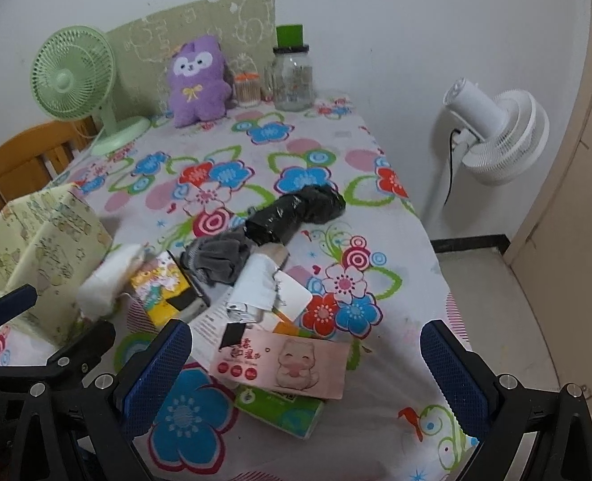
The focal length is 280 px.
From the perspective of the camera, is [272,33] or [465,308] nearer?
[272,33]

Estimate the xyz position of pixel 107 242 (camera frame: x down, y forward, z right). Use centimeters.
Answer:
(0.2, 28.9, -23.9)

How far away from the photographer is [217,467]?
0.456 feet

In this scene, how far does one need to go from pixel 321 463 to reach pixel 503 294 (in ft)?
4.060

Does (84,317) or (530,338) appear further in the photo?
(530,338)

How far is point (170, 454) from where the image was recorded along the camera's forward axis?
0.142 m

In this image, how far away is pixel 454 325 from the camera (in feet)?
0.664

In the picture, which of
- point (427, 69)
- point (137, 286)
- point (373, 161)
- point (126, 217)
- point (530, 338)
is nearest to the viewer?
point (137, 286)

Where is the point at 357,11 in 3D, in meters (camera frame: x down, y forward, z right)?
(-0.538, 0.468, 0.139)

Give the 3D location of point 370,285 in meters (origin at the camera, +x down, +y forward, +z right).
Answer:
(0.040, 0.239, 0.067)

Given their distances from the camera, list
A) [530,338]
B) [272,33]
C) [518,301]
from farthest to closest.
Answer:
[518,301]
[530,338]
[272,33]

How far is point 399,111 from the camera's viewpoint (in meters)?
0.664

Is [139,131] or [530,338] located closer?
[139,131]

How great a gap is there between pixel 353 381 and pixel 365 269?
107 mm

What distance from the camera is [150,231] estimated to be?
12.07 inches

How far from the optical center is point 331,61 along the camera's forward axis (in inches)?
22.32

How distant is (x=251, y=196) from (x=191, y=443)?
10.90 inches

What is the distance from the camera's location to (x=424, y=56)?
542 millimetres

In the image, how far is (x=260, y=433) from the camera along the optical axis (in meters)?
0.157

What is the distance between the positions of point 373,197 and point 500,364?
0.975 meters

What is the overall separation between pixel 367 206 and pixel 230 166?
207 mm

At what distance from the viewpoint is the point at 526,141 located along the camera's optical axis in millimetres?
403

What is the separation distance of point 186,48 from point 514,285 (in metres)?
1.526
